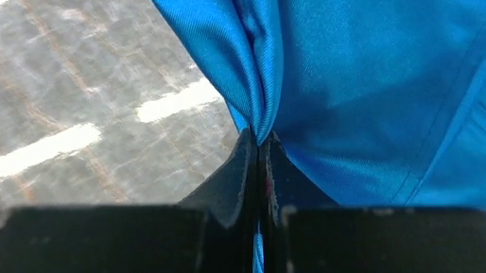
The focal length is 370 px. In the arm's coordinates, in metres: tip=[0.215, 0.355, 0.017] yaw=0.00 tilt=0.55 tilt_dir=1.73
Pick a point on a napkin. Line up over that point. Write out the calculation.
Napkin: at (389, 48)
Going straight down, the gripper lands at: (260, 132)
Gap right in the image ≈ 0.048 m
Gap up in the image ≈ 0.037 m
Image right, in the arm's axes = (cos(yaw), sin(yaw)) = (cos(0.00), sin(0.00)) = (1.000, 0.000)
Image up, in the arm's axes = (-sin(yaw), cos(yaw)) = (0.000, 1.000)
Move = gap right × image right + gap up × image up = 0.048 × (1.000, 0.000) + 0.037 × (0.000, 1.000) = (0.048, 0.037) m
Goal = tip + move = (0.215, 0.355) + (0.048, 0.037) = (0.263, 0.392) m
Distance to move = √(0.048² + 0.037²) = 0.061 m
Already lined up (within 0.02 m)? 0.061 ≥ 0.02, so no
